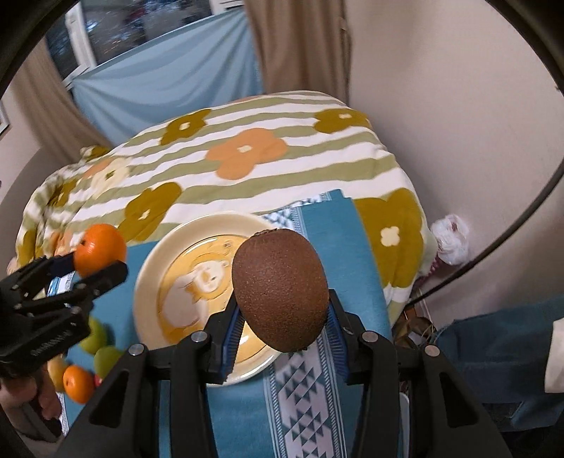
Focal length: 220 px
Toward the kiwi, the blue cloth at 202,64 must move in the image in this vertical direction: down.
toward the kiwi, the camera-relative depth direction for the blue cloth at 202,64: closer
